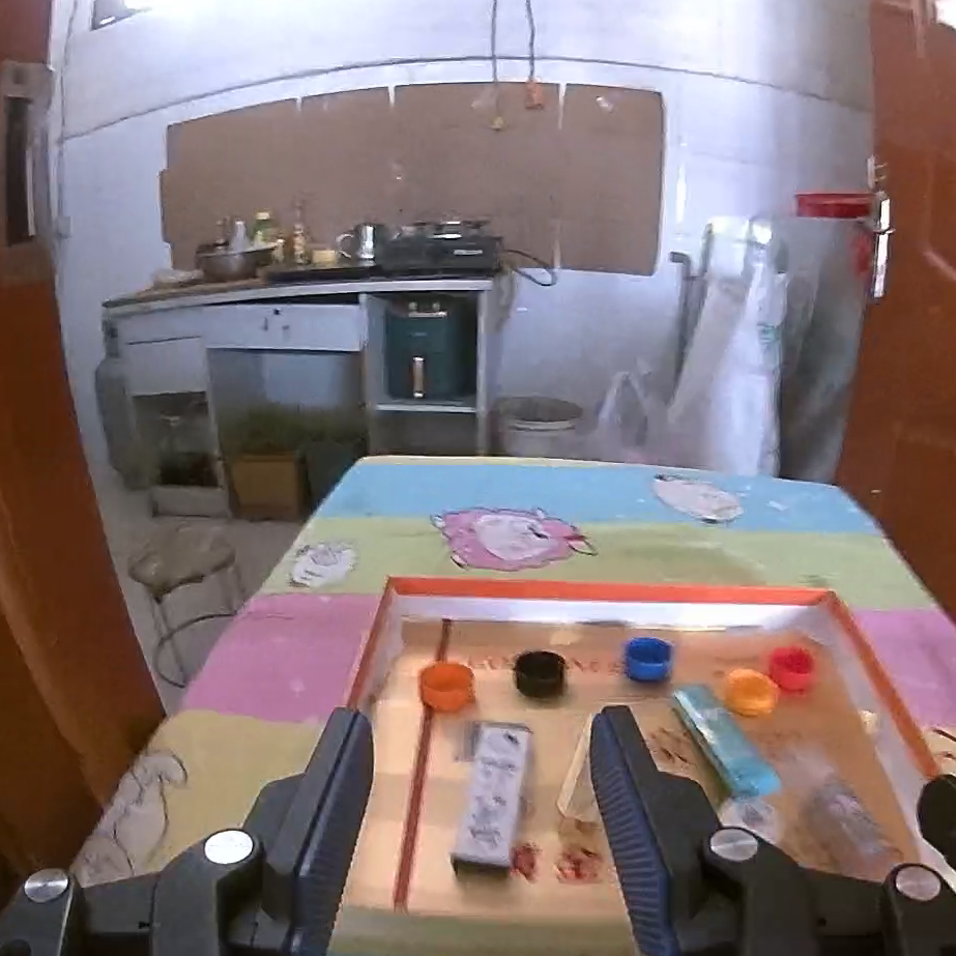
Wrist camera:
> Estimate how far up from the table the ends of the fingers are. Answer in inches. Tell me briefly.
The drop is 5.9 inches.
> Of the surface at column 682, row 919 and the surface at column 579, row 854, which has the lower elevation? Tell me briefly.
The surface at column 579, row 854 is lower.
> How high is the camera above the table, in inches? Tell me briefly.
It's 9.7 inches up.
